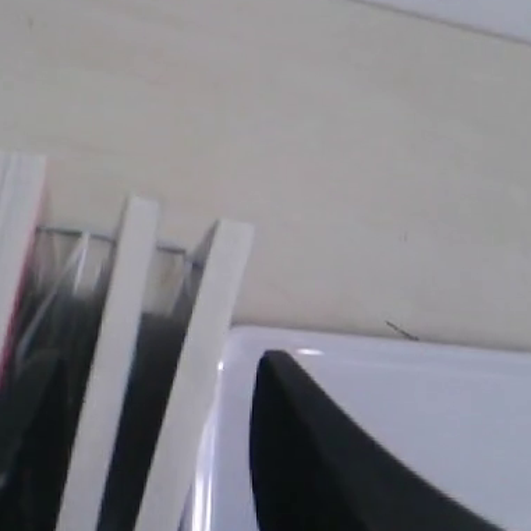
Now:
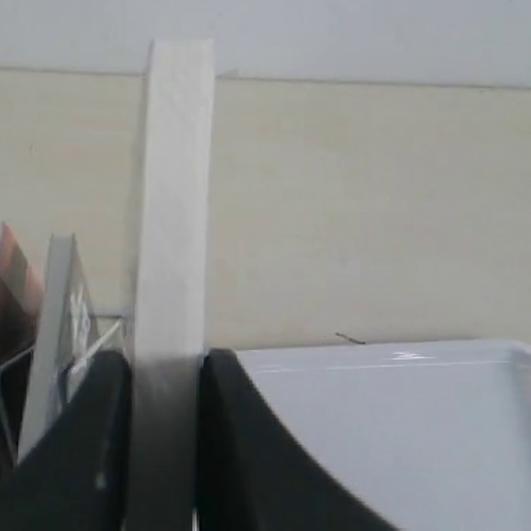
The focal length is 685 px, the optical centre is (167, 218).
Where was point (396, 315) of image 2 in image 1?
[460, 311]
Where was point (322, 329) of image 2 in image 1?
[372, 314]
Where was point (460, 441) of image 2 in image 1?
[513, 471]
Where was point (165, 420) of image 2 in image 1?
moved
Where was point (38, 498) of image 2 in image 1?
on the gripper
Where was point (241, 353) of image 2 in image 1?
[274, 330]
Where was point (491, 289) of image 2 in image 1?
out of view
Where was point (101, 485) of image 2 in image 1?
on the gripper
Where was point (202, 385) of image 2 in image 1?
on the gripper
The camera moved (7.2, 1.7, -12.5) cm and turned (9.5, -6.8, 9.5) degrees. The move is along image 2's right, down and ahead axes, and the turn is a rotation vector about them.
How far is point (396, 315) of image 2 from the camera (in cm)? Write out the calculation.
In image 1: (460, 311)
Lens distortion: small
Corrected for the turn = (460, 311) rotated by (-9.5, 6.8, -9.5) degrees = (596, 377)
Disparity in x = 596 - 396 = 200 px
Pixels from centre = 596 - 167 = 429 px
Depth = (focal length · move right - pixels from centre · move ahead) / disparity = (685 · 7.2 - 429 · (-12.5)) / 200 = (4932 - (-5362.5)) / 200 = 10294.5 / 200 = 51.5 cm
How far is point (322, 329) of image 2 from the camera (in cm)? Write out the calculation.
In image 1: (372, 314)
Lens distortion: small
Corrected for the turn = (372, 314) rotated by (-9.5, 6.8, -9.5) degrees = (497, 395)
Disparity in x = 497 - 322 = 175 px
Pixels from centre = 497 - 167 = 330 px
Depth = (focal length · move right - pixels from centre · move ahead) / disparity = (685 · 7.2 - 330 · (-12.5)) / 175 = (4932 - (-4125)) / 175 = 9057 / 175 = 51.8 cm
